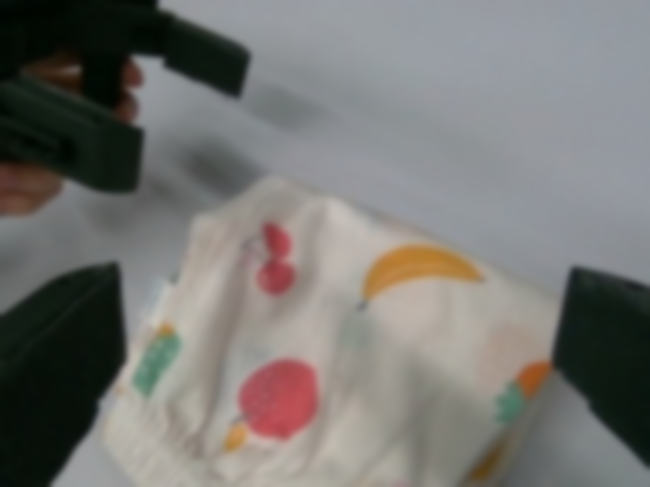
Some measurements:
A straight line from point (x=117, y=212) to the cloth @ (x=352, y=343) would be 18 centimeters long.
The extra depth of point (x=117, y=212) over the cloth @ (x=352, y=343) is 10 centimeters.
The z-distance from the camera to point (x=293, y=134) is 26 centimeters.
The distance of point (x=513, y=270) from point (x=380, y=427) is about 8 centimeters.
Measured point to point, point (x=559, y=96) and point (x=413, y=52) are 9 centimeters apart.
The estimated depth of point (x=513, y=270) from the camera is 18 centimeters.
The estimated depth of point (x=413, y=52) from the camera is 26 centimeters.
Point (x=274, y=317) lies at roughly 18 centimeters from the camera.
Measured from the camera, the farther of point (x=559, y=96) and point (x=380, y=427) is point (x=559, y=96).
